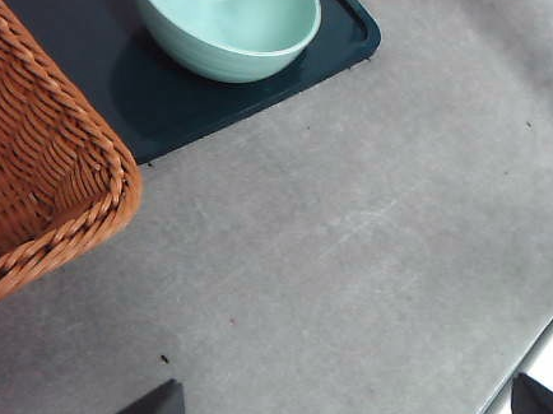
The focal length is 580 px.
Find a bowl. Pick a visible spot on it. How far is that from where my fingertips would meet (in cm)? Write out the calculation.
Where the fingertips would meet: pixel (354, 393), depth ≈ 12.3 cm
Bowl: pixel (233, 21), depth ≈ 43.0 cm
Forward = object depth − fingertip depth = 43.0 − 12.3 = 30.7 cm
Right of the fingertips ≈ -8.7 cm
Down from the fingertips ≈ -20.3 cm
Straight-line distance = √(forward² + right² + down²) = √(30.7² + (-8.7)² + (-20.3)²) = 37.8 cm
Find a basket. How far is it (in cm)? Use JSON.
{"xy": [38, 182], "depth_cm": 30.7}
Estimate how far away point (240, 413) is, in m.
0.32
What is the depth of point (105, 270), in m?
0.32
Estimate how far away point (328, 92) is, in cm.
45.1
